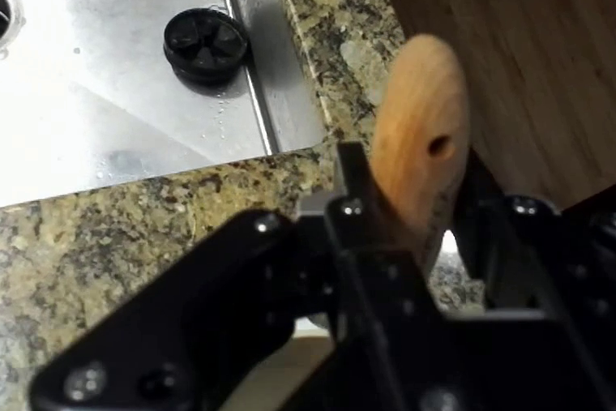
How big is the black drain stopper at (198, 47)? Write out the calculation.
Actual size ~ 8.6 cm
Edges: (164, 47), (250, 47)
Size in pixels = 250 - 164 = 86 px
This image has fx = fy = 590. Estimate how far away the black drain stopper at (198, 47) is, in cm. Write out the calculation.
Distance = focal length * actual size / size in pixels = 590 * 8.6 / 86 = 59.0 cm
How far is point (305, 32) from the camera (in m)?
0.47
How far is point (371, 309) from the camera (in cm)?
9.0
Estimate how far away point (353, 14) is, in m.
0.49
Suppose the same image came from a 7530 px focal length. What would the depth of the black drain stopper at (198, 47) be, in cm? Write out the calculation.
Distance = focal length * actual size / size in pixels = 7530 * 8.6 / 86 = 753.0 cm
